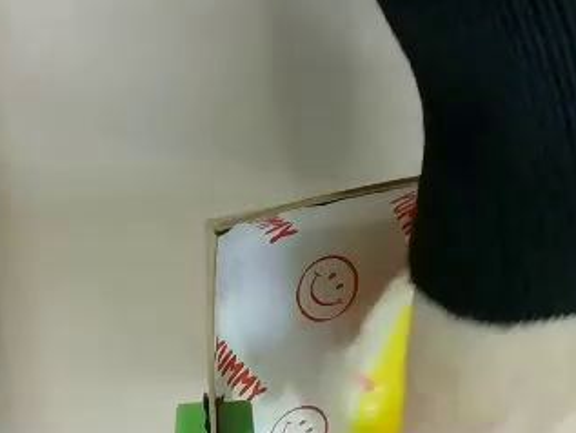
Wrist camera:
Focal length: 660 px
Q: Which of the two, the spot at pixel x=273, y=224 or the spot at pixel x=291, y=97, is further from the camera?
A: The spot at pixel x=291, y=97
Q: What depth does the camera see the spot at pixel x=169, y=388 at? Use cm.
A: 31.7 cm
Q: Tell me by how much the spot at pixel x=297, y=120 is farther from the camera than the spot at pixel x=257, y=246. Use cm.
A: 14.9 cm
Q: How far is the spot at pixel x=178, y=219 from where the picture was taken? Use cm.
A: 29.5 cm
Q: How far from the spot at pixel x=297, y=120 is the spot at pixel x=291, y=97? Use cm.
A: 1.1 cm
